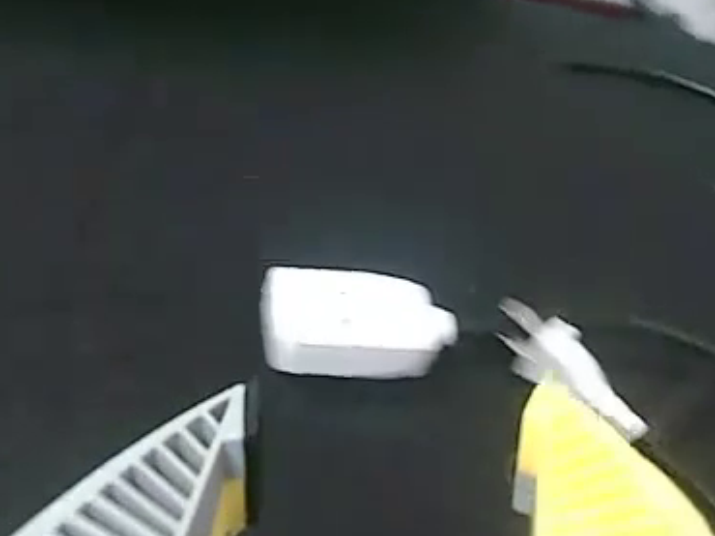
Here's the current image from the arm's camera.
| est. length of the plug located at (341, 324) | 0.063 m. |
| breadth of the plug located at (341, 324) | 0.033 m. |
